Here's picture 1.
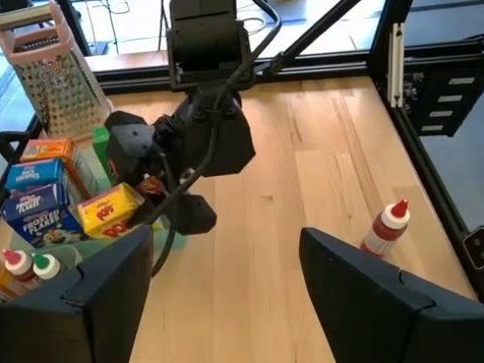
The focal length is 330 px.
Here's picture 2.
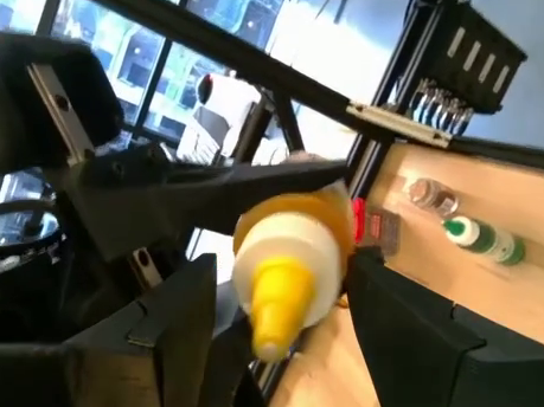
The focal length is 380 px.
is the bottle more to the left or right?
right
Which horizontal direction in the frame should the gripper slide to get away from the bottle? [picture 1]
left
